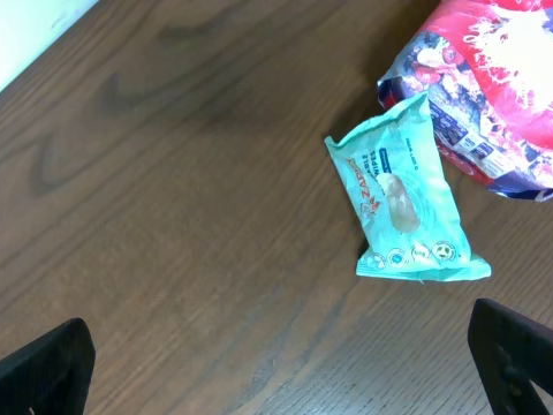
Input: Determine the axial distance between the fingertips and the teal packet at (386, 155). Answer in a sentence.
Output: The approach depth from the fingertips to the teal packet is about 6.7 inches.
Input: I need to center on the teal packet. Shift left or right? Answer in a sentence.
Output: From the hand's current position, the teal packet is to the right.
